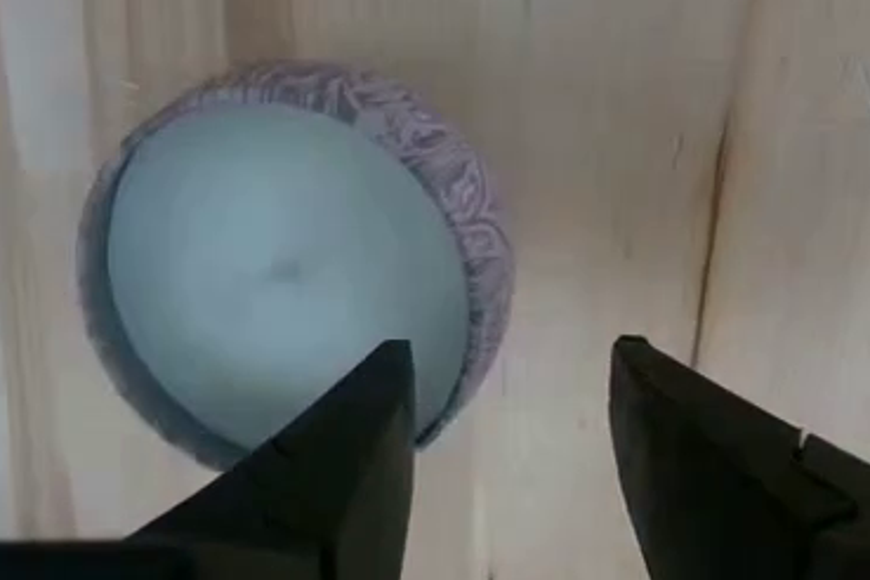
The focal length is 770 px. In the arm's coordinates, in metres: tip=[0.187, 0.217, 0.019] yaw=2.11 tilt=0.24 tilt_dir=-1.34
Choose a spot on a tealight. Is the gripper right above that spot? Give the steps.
Tealight: at (284, 291)
Going straight down, the gripper lands at: (555, 319)
Offset right in the image ≈ -0.043 m
Offset up in the image ≈ 0.008 m
Image right, in the arm's axes = (cos(yaw), sin(yaw)) = (cos(2.11), sin(2.11)) = (-0.513, 0.858)
Image up, in the arm's axes = (-sin(yaw), cos(yaw)) = (-0.858, -0.513)
Move = offset right × image right + offset up × image up = -0.043 × (-0.513, 0.858) + 0.008 × (-0.858, -0.513) = (0.015, -0.041) m
Goal = tip + move = (0.187, 0.217) + (0.015, -0.041) = (0.202, 0.176) m
Distance to move = √(0.015² + (-0.041)²) = 0.044 m
Lined up (within 0.02 m)? 0.044 ≥ 0.02, so no
